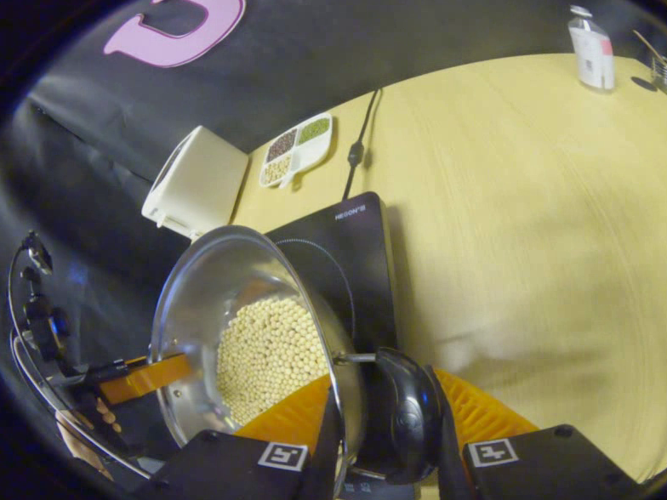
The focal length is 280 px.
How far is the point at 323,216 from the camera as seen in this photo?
0.945ft

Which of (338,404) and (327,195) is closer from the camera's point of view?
(338,404)

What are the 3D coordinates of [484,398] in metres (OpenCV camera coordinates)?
(0.063, 0.074, 0.088)

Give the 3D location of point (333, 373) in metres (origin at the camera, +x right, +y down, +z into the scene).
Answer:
(-0.002, 0.060, 0.107)

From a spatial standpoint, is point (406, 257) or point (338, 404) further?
point (406, 257)

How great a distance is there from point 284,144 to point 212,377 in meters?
0.466

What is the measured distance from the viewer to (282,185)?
1.378 ft

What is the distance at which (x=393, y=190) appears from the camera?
320 mm

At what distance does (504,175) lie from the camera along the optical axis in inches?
9.45

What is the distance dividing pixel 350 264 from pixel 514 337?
0.163 metres

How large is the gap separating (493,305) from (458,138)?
9.50 inches

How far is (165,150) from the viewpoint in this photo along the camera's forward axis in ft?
1.860

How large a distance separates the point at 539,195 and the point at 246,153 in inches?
24.67

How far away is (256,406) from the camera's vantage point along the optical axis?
0.792ft

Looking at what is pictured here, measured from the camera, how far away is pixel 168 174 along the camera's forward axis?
41.7 centimetres

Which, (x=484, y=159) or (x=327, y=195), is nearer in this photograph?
(x=484, y=159)

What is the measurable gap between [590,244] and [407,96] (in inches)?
15.42

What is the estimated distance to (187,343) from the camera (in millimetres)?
282

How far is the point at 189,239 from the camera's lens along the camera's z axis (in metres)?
0.579

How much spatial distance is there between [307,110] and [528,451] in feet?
2.043

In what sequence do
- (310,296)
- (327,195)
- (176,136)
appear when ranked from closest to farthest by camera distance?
1. (310,296)
2. (327,195)
3. (176,136)

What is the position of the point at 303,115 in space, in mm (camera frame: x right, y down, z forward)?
(-77, -325, 516)

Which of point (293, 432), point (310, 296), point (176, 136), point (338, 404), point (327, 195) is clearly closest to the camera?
point (293, 432)
